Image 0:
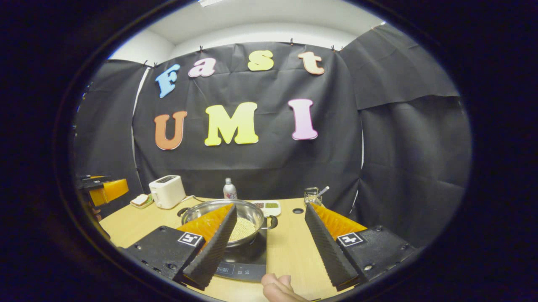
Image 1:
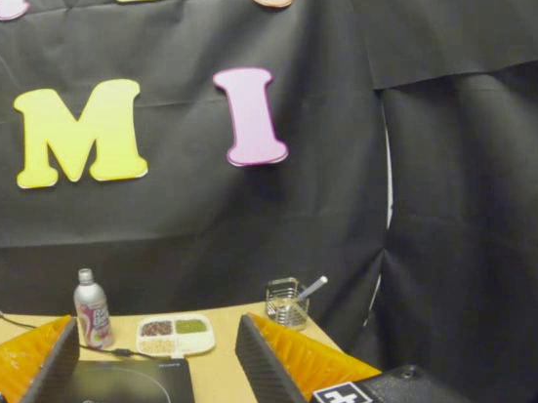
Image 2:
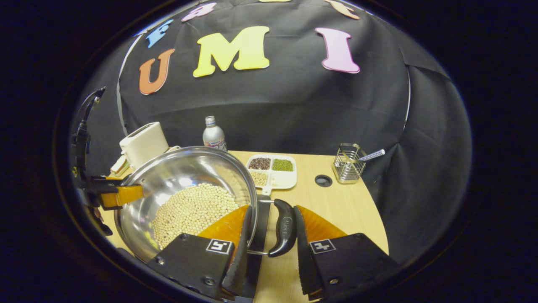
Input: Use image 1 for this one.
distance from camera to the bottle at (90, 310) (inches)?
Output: 19.0 inches
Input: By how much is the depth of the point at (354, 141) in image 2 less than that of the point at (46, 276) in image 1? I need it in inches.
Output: 4.3 inches
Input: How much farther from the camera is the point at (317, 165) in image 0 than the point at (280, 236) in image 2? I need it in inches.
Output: 29.1 inches
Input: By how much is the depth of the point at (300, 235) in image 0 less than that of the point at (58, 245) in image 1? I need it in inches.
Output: 11.2 inches
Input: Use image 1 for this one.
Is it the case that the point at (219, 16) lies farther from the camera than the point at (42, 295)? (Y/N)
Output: Y
